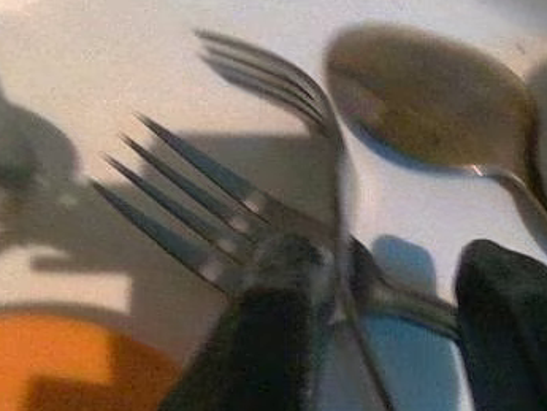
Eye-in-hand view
### Estimate the true distance between the surface at (256, 200) and the surface at (295, 353). Answer in inches.
3.6

### The surface at (243, 99) and the surface at (295, 353): which of them is farther from the lens?
surface at (243, 99)

### Tell me the distance between the surface at (243, 99) and the surface at (114, 92). Answer in inches.
1.5

### The surface at (61, 213) is how far from the camera (inches)?
6.5

### At what distance from the camera does the surface at (343, 62) appear (inches)?
6.9

